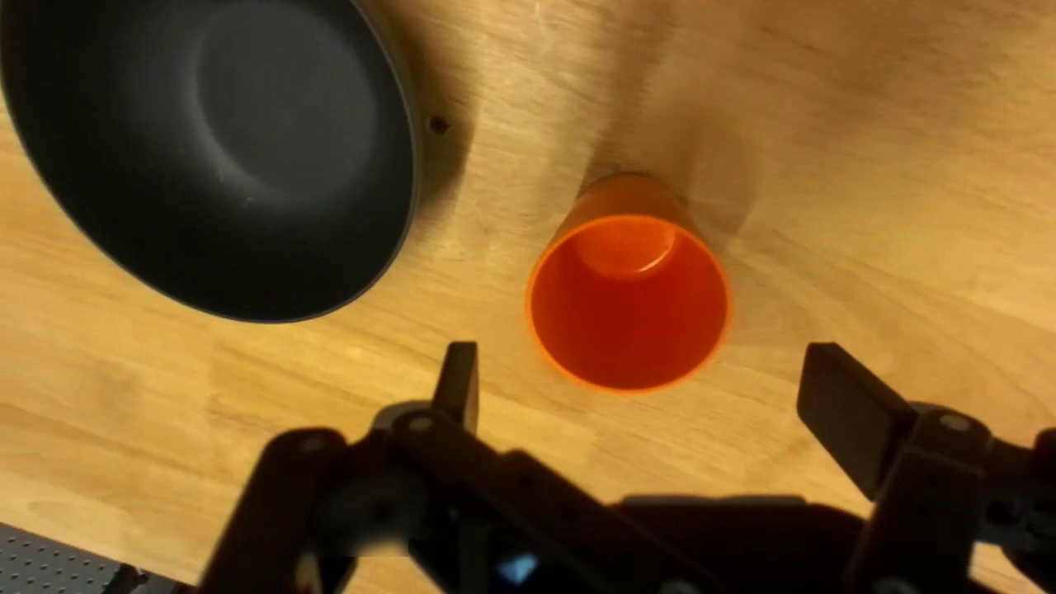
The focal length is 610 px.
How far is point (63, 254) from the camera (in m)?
0.361
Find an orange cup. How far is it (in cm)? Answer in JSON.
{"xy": [629, 289], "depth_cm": 29.6}
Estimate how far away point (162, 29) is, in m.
0.279
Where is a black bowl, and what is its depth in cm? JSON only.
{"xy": [210, 112], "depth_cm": 30.2}
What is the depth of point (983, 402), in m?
0.318
